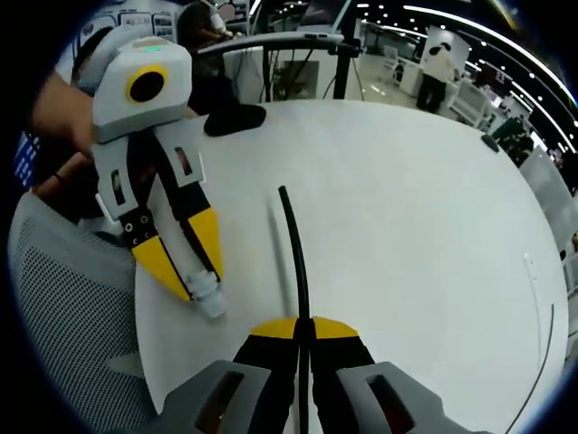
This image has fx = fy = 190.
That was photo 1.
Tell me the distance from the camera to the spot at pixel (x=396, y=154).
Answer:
9.7 in
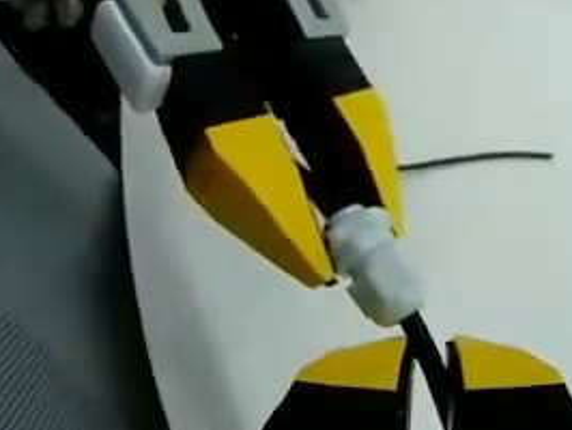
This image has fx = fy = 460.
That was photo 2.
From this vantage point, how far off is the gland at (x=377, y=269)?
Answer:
4.4 in
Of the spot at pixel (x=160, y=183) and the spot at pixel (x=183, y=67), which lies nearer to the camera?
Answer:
the spot at pixel (x=183, y=67)
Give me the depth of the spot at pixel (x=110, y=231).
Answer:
14.2 in
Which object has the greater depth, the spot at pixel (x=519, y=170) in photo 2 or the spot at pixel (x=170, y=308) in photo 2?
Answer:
the spot at pixel (x=519, y=170) in photo 2
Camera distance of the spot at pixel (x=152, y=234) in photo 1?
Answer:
3.7 in
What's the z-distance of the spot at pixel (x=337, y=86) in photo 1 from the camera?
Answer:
17.0 in
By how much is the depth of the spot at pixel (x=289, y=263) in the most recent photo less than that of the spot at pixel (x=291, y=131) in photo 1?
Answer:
5.5 in
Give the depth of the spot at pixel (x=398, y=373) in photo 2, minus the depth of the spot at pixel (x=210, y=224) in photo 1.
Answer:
-1.4 in
